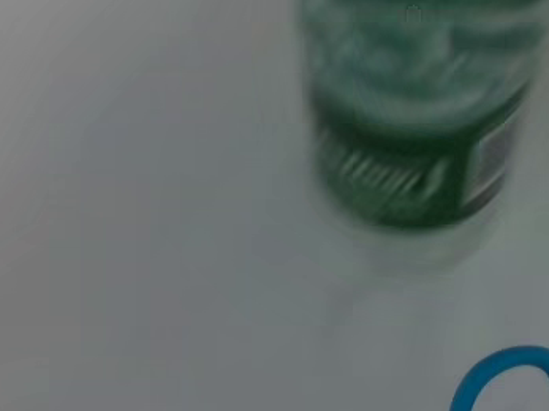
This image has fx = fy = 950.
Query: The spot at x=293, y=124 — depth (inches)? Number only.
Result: 12.6
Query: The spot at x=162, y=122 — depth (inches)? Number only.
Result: 12.8
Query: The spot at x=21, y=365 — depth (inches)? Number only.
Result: 11.5
